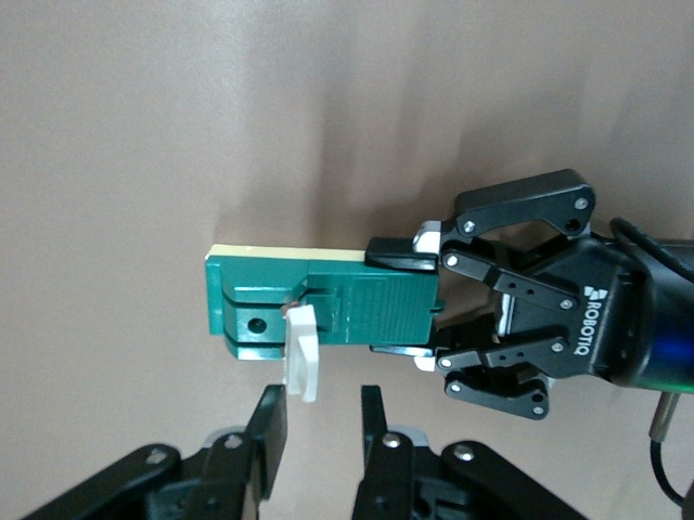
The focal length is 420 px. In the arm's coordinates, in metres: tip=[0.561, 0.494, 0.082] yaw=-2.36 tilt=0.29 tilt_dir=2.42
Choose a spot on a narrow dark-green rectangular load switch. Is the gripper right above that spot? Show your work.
Narrow dark-green rectangular load switch: at (364, 303)
Spot straight below the gripper: (325, 331)
Offset right in the picture ≈ 0.020 m
Offset up in the picture ≈ 0.015 m
Picture right, in the arm's axes = (cos(yaw), sin(yaw)) = (cos(-2.36), sin(-2.36)) = (-0.710, -0.704)
Picture up, in the arm's axes = (-sin(yaw), cos(yaw)) = (0.704, -0.710)
Move = offset right * picture right + offset up * picture up = 0.020 * (-0.710, -0.704) + 0.015 * (0.704, -0.710) = (-0.004, -0.025) m
Target = tip + move = (0.561, 0.494) + (-0.004, -0.025) = (0.557, 0.469) m
Length of the move = sqrt((-0.004)^2 + (-0.025)^2) = 0.025 m
Lined up (within 0.02 m)? 0.025 >= 0.02, so no
